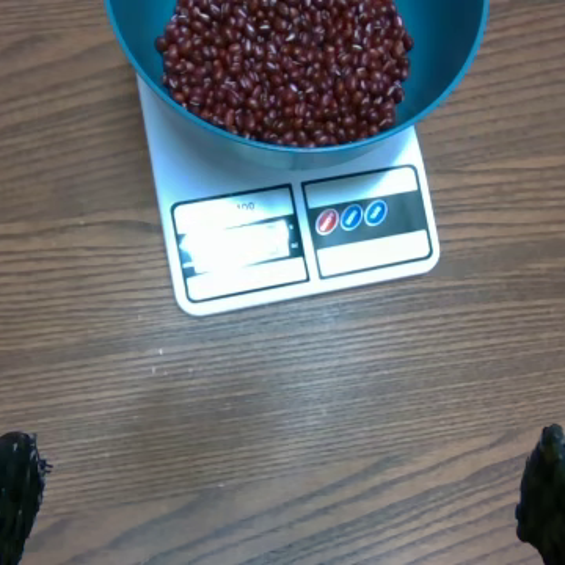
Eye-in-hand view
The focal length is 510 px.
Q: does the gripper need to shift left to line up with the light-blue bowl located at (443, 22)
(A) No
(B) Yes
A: (A)
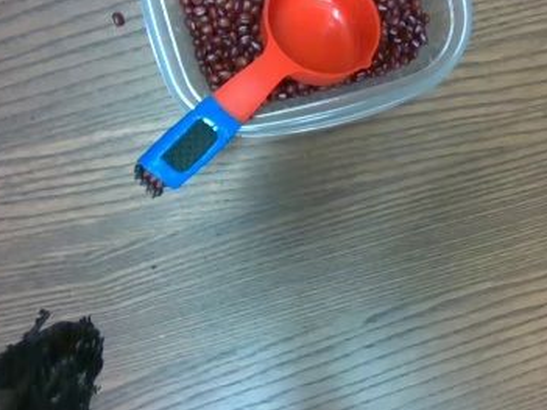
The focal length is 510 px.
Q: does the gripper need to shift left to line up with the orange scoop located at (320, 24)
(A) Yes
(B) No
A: (A)
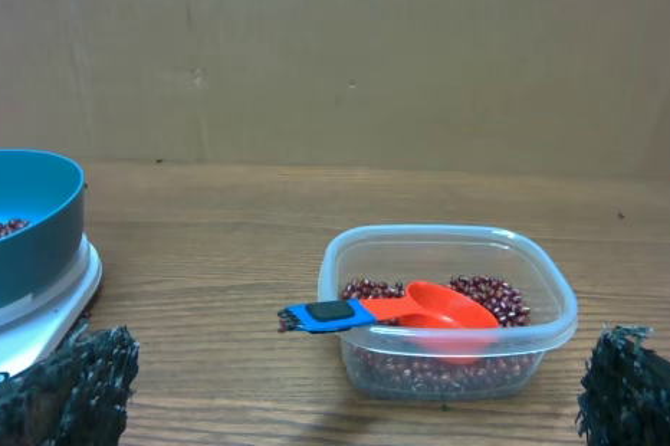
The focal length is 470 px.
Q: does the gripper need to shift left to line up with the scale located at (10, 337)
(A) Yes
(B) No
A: (A)
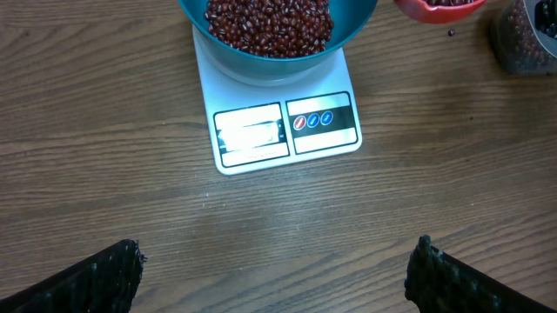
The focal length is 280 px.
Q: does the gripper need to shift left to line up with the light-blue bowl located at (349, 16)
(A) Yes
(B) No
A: (B)
